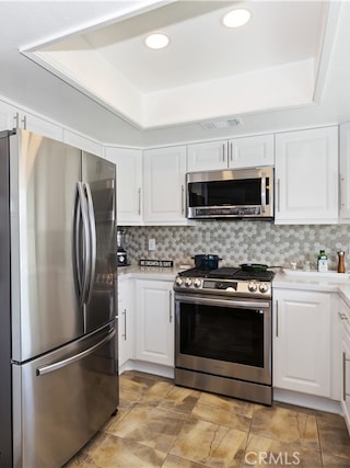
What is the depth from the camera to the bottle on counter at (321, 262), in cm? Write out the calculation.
Edge pixels: (322, 249), (322, 272)
Actual size across the line of sight ≈ 19.6 cm
Size in pixels = 272 − 249 = 23 px
Focal length ≈ 320 px
Depth = focal length × actual size / size in pixels = 320 × 19.6 / 23 = 272.7 cm
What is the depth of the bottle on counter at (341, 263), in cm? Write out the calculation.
Edge pixels: (341, 250), (341, 273)
Actual size across the line of sight ≈ 19.6 cm
Size in pixels = 273 − 250 = 23 px
Depth = focal length × actual size / size in pixels = 320 × 19.6 / 23 = 272.7 cm
